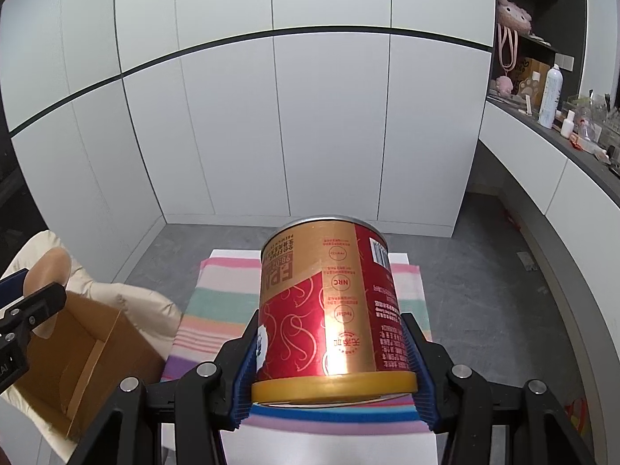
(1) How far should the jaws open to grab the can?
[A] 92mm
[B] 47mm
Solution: [B] 47mm
